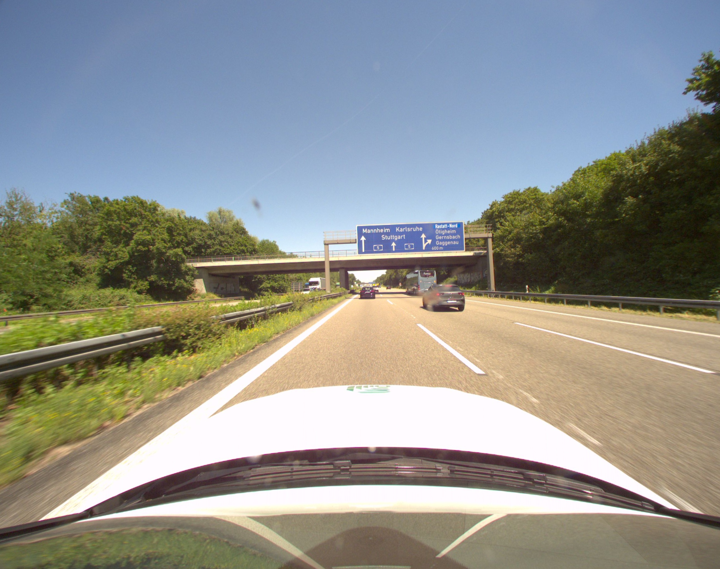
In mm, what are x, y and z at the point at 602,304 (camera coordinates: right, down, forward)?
(15401, 1399, 17460)

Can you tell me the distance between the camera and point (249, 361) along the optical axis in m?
5.54

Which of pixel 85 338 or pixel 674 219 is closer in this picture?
pixel 85 338

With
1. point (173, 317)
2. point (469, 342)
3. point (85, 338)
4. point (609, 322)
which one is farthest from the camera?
point (609, 322)

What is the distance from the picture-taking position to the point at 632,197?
16.4 meters

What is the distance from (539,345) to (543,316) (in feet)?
21.7

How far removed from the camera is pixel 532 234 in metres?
27.7

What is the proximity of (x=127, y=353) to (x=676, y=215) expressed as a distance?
23674 millimetres

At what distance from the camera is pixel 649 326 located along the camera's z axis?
9.11m

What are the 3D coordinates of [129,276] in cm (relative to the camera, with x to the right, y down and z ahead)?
(-3270, -92, 3742)

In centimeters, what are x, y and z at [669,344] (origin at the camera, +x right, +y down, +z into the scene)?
(727, 144, 644)

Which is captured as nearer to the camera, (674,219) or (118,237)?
(674,219)

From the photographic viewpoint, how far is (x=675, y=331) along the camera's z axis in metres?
8.01

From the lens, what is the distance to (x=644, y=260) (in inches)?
706

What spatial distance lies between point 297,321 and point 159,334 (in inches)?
231

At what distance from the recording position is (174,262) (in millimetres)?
40966

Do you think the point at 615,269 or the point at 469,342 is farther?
the point at 615,269

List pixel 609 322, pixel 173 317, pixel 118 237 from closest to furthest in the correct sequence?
pixel 173 317
pixel 609 322
pixel 118 237

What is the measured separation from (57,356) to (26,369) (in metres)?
0.40

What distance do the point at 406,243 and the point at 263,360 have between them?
2735 centimetres

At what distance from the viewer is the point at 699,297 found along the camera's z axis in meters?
13.0

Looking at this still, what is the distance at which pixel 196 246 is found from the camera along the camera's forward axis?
60.5m

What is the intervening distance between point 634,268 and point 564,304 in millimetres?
5308
